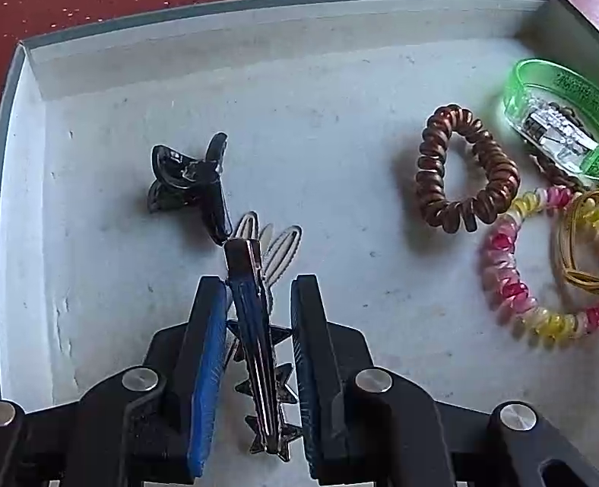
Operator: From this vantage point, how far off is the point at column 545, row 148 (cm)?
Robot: 18.2
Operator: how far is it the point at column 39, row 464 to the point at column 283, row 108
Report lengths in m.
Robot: 0.164
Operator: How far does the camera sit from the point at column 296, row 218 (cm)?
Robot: 16.6
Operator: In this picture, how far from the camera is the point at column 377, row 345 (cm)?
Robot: 14.7
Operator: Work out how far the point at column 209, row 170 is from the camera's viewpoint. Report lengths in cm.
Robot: 15.3
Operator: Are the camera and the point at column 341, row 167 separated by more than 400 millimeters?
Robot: no
